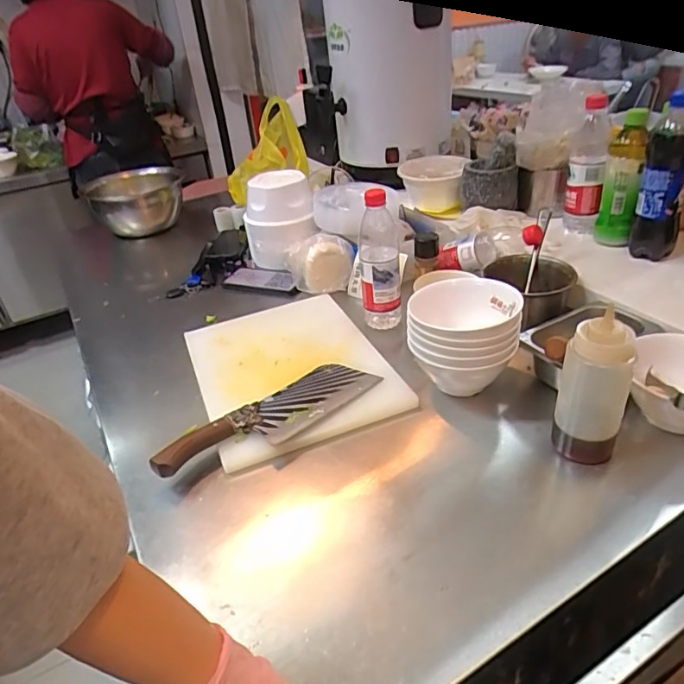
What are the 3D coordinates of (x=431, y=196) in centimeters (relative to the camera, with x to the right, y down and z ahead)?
(20.5, -33.3, 119.6)

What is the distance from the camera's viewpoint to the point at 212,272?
114.2 centimetres

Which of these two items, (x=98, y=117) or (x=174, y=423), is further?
(x=98, y=117)

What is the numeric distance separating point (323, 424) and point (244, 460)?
0.108m

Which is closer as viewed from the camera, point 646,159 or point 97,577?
point 97,577

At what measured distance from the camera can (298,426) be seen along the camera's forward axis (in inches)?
26.20

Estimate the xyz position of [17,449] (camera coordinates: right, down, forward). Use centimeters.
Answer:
(-16.0, 5.3, 25.7)

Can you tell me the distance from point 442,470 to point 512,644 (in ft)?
0.640

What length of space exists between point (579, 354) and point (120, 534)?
470 millimetres

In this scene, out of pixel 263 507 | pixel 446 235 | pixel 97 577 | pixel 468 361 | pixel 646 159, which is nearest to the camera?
pixel 97 577

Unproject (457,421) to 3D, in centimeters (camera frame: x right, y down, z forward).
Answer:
(15.2, 10.4, 68.9)

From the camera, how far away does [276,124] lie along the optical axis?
4.451 ft

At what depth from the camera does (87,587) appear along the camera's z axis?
273 millimetres

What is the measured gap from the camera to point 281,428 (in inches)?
25.96

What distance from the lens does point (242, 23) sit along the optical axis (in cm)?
238.9

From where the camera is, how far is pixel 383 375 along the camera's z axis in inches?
29.34

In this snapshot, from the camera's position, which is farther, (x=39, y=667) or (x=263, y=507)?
(x=39, y=667)

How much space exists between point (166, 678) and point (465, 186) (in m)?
1.022

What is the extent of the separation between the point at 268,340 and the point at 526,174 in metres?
0.620

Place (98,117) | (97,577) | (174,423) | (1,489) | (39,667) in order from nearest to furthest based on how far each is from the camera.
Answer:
(1,489) < (97,577) < (174,423) < (39,667) < (98,117)

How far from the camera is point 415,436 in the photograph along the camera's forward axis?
65.7 centimetres

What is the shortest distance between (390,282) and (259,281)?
348 mm

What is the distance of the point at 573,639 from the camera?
58.3 cm
